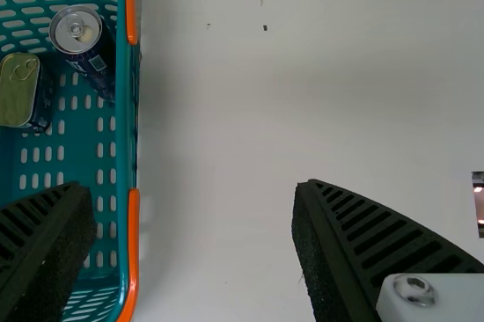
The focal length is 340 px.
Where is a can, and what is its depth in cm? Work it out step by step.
Pixel: (78, 32)
Opposite edges: (73, 67), (111, 36)
Apparent size = √((111 − 73)² + (67 − 36)²) = 49 px
True size ≈ 5.2 cm
Distance from the camera = focal length × true size ÷ apparent size = 340 × 5.2 ÷ 49 = 36.1 cm
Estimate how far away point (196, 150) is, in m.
0.33
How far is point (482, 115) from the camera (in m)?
0.33
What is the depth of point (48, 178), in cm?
47.2
